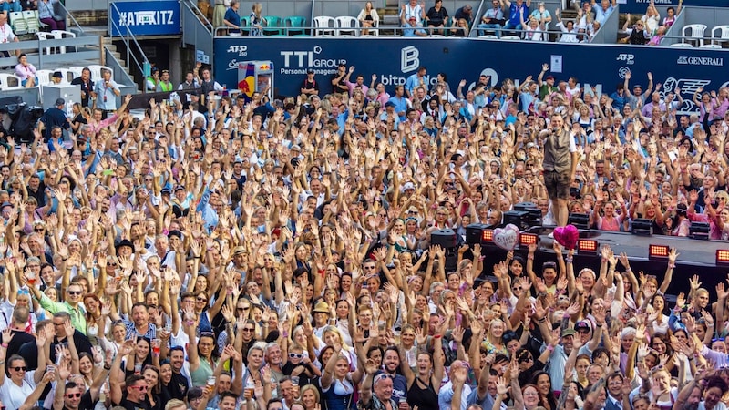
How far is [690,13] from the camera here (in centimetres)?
2586

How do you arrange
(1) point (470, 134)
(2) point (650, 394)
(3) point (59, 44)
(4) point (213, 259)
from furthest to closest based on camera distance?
(3) point (59, 44) → (1) point (470, 134) → (4) point (213, 259) → (2) point (650, 394)

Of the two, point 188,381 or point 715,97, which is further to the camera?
point 715,97

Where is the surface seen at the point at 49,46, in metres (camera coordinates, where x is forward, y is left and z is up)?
(23.88, 5.45, 2.75)

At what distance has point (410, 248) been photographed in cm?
1523

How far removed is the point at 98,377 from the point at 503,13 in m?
17.0

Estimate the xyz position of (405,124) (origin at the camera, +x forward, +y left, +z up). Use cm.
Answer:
(2052, -62, 120)

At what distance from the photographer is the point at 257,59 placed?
85.1 ft

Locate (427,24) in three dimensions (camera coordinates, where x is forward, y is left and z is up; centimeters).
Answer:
(2653, -122, 348)

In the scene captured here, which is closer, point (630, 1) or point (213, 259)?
point (213, 259)

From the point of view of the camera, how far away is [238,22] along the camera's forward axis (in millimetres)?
26141

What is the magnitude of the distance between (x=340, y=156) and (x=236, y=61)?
662 centimetres

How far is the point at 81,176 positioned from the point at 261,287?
4.29 meters

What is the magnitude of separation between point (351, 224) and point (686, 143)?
20.5 ft

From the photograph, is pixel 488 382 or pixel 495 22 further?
pixel 495 22

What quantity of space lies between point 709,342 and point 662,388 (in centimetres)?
176

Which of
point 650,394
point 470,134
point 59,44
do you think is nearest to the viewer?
point 650,394

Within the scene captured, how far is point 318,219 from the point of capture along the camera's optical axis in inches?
645

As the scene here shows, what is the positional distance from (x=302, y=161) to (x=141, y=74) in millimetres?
10432

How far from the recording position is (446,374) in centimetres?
1153

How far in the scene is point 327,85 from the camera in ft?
85.5

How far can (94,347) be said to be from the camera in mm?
11445

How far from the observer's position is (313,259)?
14.0 m
